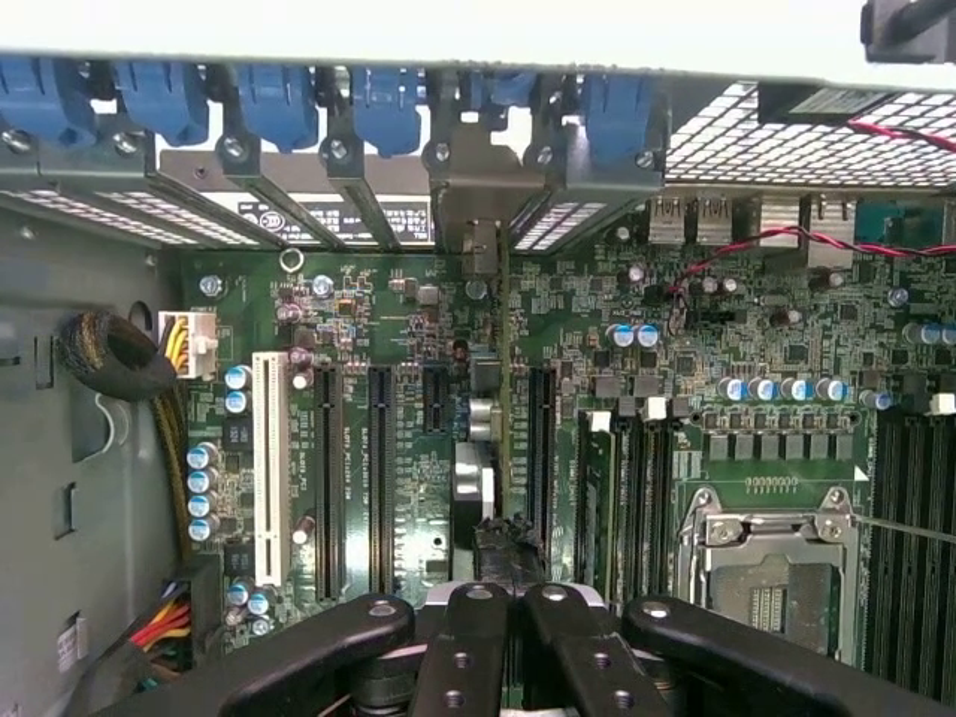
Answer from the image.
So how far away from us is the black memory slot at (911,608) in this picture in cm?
24.2 centimeters.
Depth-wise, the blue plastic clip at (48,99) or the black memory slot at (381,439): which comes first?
The blue plastic clip.
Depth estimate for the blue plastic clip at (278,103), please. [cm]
10.1 centimeters.
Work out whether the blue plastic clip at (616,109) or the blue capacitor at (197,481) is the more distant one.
The blue capacitor.
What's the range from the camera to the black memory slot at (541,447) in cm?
22.9 centimeters.
